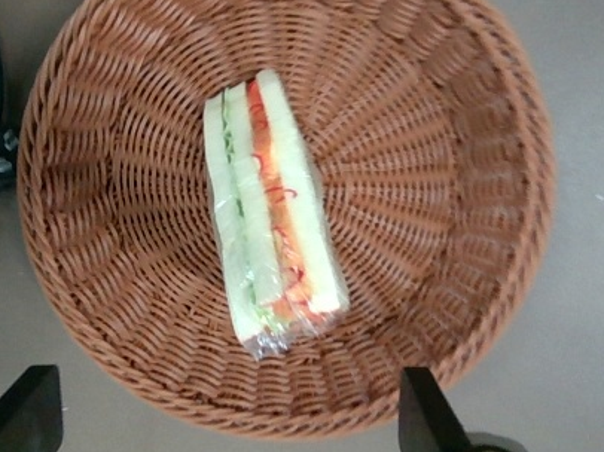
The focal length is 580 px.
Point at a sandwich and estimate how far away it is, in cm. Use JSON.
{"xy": [271, 219], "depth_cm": 27.3}
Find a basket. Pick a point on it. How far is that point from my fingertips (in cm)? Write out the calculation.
Where the fingertips would meet: at (234, 373), depth ≈ 16.3 cm
Basket: at (453, 63), depth ≈ 32.5 cm
Forward = object depth - fingertip depth = 32.5 - 16.3 = 16.2 cm
Right of the fingertips ≈ 11.1 cm
Down from the fingertips ≈ -12.3 cm
Straight-line distance = √(forward² + right² + down²) = √(16.2² + 11.1² + (-12.3)²) = 23.2 cm
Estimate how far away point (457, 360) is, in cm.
32.3
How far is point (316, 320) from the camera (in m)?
0.251
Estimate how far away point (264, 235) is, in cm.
26.8
